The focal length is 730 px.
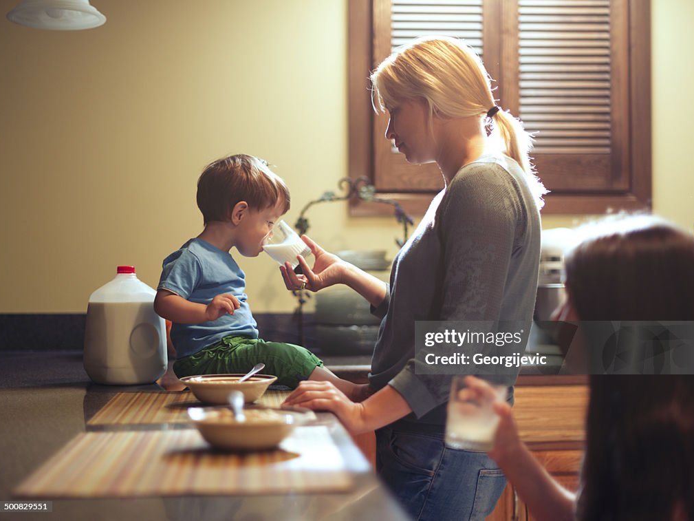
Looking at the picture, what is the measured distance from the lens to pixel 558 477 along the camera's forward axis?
75.3 inches

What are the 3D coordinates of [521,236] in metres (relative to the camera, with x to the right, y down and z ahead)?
(0.26, -0.04, 1.10)

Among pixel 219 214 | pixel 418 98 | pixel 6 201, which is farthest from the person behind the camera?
pixel 6 201

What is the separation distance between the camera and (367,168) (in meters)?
2.39

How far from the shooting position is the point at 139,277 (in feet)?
7.54

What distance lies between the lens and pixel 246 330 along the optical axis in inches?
55.2

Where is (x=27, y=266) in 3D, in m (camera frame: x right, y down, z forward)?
(-1.00, 0.02, 2.29)

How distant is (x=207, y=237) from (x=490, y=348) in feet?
2.10

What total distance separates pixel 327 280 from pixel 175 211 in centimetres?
105

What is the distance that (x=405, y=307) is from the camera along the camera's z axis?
1.16 m

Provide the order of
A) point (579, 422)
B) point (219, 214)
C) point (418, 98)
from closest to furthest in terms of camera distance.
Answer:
point (418, 98)
point (219, 214)
point (579, 422)

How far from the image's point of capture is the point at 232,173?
1435 millimetres

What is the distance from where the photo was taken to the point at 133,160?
7.61 ft

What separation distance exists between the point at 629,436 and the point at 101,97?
1964 mm

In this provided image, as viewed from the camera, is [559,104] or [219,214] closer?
[219,214]

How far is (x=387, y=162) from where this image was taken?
2.38m

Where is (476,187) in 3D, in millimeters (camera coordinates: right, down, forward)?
(190, -107, 1077)

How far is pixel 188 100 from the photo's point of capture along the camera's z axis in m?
2.34

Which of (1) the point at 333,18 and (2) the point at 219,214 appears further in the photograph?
(1) the point at 333,18

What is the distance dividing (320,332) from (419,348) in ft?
3.40

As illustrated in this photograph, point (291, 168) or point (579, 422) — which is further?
point (291, 168)

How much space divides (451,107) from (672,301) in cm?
49

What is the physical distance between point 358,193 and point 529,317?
1.20m
